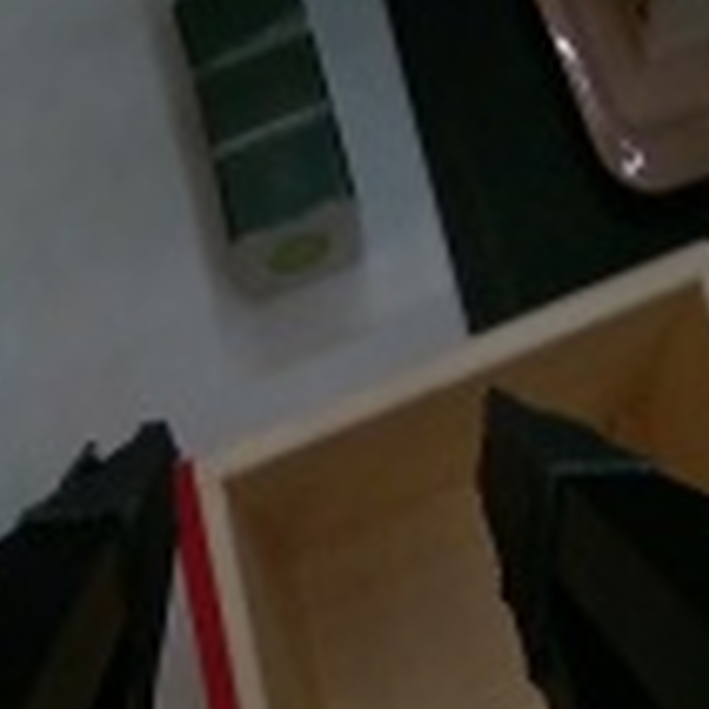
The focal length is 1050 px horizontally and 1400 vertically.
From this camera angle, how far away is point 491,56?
353 millimetres

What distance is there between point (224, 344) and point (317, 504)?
78mm

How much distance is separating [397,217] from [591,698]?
230mm

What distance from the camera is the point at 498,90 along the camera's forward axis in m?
0.35

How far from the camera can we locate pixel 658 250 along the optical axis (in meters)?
0.33

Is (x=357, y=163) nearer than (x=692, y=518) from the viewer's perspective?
No

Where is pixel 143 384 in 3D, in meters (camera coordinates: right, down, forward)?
(-0.068, 0.007, 0.334)

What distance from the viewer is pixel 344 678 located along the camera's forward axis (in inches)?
11.80

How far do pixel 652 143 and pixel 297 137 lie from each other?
0.11 m

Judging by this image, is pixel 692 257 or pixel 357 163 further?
pixel 357 163

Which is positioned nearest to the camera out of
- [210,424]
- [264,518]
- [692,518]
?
[692,518]

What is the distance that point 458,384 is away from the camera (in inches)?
9.04

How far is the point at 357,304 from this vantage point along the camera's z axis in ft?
1.10

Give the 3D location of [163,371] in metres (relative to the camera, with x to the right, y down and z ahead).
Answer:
(-0.062, 0.004, 0.335)

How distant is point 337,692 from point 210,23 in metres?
0.15

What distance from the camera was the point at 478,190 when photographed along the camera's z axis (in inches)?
13.43

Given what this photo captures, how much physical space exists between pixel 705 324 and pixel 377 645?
0.396ft

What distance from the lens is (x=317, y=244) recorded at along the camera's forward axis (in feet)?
1.05

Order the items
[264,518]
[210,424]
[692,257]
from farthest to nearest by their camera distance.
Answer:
[210,424], [264,518], [692,257]

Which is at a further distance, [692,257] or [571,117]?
[571,117]

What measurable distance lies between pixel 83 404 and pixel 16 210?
0.06m

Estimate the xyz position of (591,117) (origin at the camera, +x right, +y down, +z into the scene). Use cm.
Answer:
(7.4, -5.6, 33.4)

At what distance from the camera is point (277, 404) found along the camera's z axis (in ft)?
1.08
